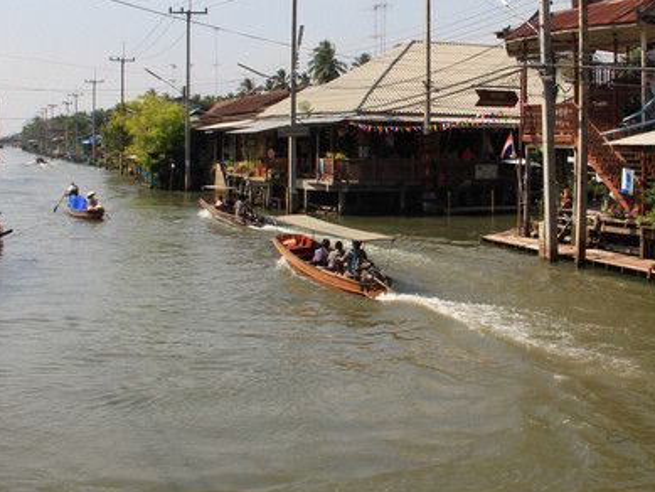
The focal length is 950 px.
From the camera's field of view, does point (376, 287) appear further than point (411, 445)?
Yes

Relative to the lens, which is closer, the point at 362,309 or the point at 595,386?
the point at 595,386

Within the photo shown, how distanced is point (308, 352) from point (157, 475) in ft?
19.0

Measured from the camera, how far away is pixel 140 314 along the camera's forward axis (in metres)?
20.4

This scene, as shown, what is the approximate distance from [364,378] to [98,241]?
69.0 feet

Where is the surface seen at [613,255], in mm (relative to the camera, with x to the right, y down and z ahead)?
(7340, 253, 23820)

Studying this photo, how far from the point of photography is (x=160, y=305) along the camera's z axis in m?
21.4

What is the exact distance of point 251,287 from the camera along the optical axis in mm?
23388

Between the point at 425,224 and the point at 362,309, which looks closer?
the point at 362,309

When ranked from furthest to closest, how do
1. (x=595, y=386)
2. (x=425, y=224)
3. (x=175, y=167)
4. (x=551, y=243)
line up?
(x=175, y=167) > (x=425, y=224) > (x=551, y=243) > (x=595, y=386)

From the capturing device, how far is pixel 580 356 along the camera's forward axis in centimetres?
1526

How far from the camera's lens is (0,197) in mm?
57987

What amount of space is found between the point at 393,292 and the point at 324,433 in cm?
922

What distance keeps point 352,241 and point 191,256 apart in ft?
28.2

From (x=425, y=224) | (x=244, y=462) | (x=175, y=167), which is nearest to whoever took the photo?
(x=244, y=462)

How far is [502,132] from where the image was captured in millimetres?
42023

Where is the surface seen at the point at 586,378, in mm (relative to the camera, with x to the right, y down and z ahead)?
(3865, 1971, 14006)

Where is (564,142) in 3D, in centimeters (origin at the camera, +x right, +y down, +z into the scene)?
(655, -284, 2552)

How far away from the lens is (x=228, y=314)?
20154 millimetres

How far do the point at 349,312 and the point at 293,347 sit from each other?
9.84 feet

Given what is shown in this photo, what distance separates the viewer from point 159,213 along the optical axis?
150ft

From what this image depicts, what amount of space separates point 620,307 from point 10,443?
11.8 meters

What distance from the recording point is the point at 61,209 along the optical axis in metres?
47.4
